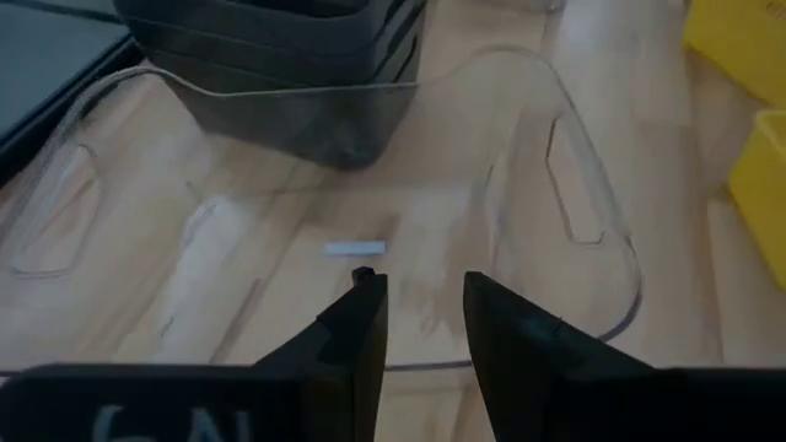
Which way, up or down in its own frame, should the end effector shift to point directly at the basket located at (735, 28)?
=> Move the gripper up.
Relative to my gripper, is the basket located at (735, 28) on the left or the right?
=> That's right.
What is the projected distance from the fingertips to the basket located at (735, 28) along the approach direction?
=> Around 292 millimetres to go.
